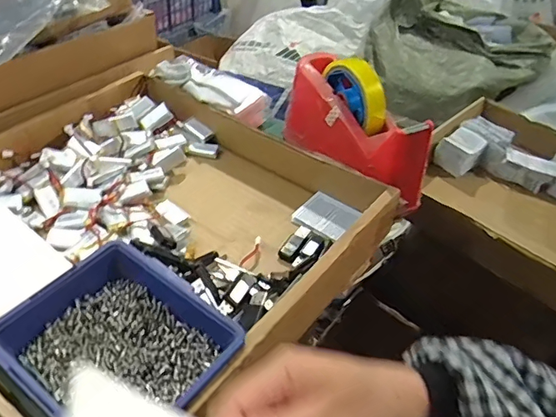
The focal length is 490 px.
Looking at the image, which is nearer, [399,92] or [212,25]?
[399,92]

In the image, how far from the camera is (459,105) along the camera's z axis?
1.284 m

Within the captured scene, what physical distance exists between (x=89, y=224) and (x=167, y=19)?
1379mm

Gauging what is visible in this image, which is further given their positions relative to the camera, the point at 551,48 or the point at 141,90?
the point at 551,48

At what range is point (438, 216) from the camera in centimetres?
69.4

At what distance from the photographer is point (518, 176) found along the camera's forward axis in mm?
843

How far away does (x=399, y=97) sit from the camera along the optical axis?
135.4 cm

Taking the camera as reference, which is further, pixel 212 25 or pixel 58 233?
pixel 212 25

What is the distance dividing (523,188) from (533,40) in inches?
26.47

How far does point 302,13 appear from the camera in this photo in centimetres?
136.4

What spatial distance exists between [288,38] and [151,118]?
2.862 feet

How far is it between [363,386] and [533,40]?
134.8 cm

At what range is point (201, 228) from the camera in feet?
1.643

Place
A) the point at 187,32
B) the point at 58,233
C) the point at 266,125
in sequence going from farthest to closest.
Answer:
the point at 187,32 > the point at 266,125 > the point at 58,233

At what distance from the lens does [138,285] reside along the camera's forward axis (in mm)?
383

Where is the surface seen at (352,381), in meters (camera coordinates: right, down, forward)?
(0.037, 0.088, 0.247)

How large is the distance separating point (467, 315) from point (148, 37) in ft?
2.309

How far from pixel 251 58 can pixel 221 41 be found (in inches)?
16.94

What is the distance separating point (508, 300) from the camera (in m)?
0.799

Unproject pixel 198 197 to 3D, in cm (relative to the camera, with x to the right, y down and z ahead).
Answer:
(-8.9, -1.3, 53.9)

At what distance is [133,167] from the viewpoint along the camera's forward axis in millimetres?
535

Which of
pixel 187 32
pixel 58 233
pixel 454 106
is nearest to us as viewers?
pixel 58 233

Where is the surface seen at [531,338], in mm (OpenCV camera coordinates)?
(426, 218, 836)
